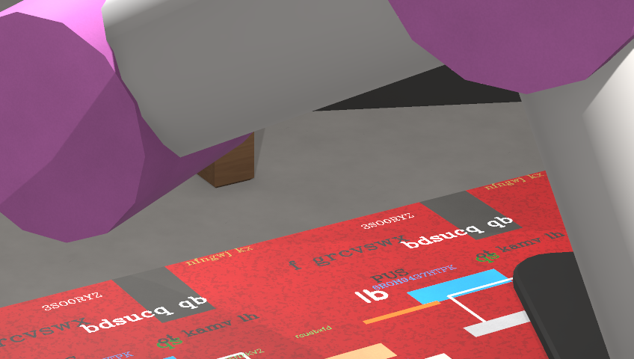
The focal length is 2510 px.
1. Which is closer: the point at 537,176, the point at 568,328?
point at 568,328
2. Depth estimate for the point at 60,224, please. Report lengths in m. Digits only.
1.08
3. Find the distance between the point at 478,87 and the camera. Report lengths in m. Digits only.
1.23
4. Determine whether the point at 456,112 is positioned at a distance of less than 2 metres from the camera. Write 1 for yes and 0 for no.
0
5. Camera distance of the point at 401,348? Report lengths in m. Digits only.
1.30
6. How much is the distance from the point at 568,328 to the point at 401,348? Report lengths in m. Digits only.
0.09
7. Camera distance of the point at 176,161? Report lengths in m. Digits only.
1.07
